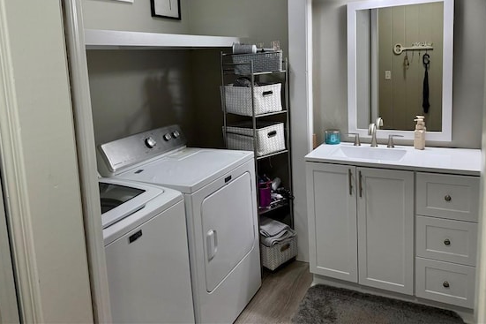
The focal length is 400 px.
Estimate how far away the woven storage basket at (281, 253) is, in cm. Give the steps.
Edges: (260, 253), (297, 253)
Physical size: about 26.0 cm
Size in the image = 297 - 260 = 37 px
Distance from the camera = focal length * physical size / size in the image = 400 * 26.0 / 37 = 281.1 cm
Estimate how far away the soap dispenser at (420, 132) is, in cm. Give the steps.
Edges: (420, 115), (419, 149)
Physical size: about 22.5 cm
Size in the image = sqrt((420 - 419)^2 + (149 - 115)^2) = 34 px
Distance from the camera = focal length * physical size / size in the image = 400 * 22.5 / 34 = 264.7 cm
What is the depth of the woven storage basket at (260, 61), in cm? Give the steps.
Edges: (234, 65), (282, 61)
Physical size: about 33.3 cm
Size in the image = sqrt((282 - 234)^2 + (65 - 61)^2) = 48 px
Distance from the camera = focal length * physical size / size in the image = 400 * 33.3 / 48 = 277.5 cm
